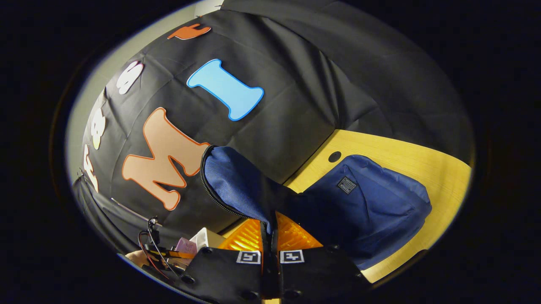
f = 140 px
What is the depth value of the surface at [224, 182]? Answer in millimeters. 114 millimeters.
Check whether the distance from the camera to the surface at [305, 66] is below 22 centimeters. No.
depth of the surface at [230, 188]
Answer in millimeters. 111 millimeters.
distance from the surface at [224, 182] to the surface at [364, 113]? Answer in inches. 27.5 inches.
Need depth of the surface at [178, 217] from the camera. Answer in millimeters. 422 millimeters.
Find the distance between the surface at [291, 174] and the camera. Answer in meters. 0.546 meters.
